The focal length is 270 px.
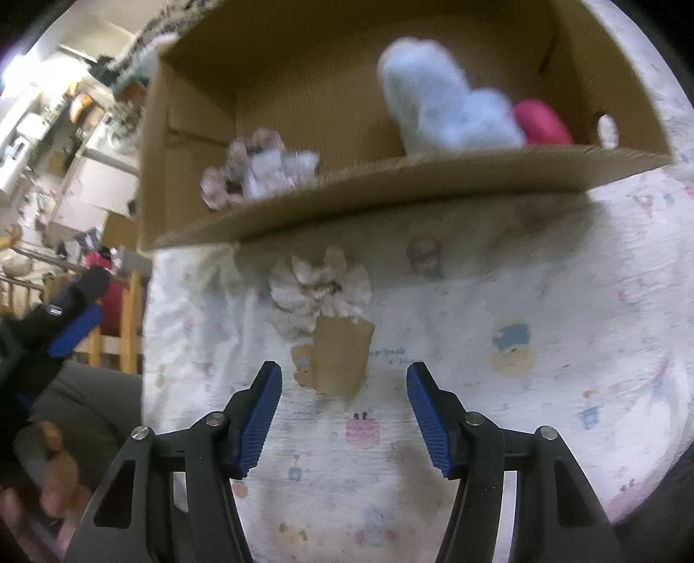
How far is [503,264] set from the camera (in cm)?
12.3

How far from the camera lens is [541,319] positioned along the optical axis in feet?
0.349

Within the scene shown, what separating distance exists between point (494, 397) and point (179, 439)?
5.39 inches

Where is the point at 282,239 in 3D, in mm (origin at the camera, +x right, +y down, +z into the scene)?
(-45, -44, 185)

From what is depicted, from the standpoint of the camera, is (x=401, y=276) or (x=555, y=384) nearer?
(x=555, y=384)

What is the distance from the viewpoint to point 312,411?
15.9 centimetres

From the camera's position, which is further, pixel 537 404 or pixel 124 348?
pixel 124 348

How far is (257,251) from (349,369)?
11.1 cm

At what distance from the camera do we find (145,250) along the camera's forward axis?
13.8 cm

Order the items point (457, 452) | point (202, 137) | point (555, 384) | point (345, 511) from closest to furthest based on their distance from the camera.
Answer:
1. point (457, 452)
2. point (555, 384)
3. point (345, 511)
4. point (202, 137)

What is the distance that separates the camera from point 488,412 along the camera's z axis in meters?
0.112

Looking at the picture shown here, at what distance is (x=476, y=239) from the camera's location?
0.437ft

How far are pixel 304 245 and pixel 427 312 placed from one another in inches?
3.62

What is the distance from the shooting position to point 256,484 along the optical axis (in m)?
0.154

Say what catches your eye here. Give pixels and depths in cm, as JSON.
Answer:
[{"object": "blue plush", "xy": [447, 113], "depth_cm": 8.2}, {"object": "brown card tag", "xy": [342, 357], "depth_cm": 15.0}]

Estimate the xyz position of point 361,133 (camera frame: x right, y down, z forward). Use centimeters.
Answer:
(1.2, -12.0, 16.4)

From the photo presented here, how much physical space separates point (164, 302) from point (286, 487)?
227mm

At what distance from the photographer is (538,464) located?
5.0 centimetres
